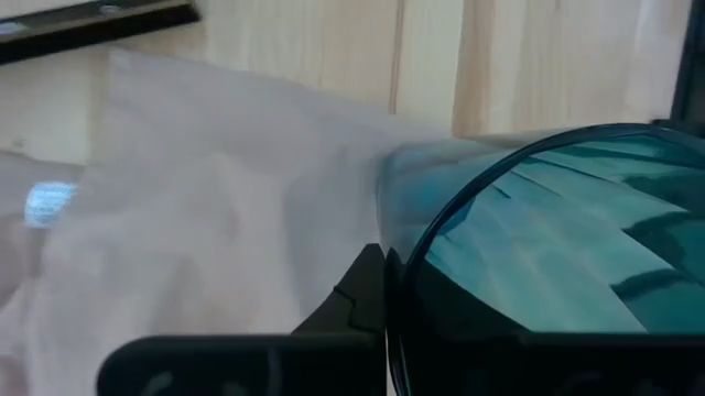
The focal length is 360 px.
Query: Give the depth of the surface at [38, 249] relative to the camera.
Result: 21.6 centimetres
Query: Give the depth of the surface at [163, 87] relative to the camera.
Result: 22.6 centimetres
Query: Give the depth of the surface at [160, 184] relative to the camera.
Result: 21.1 centimetres
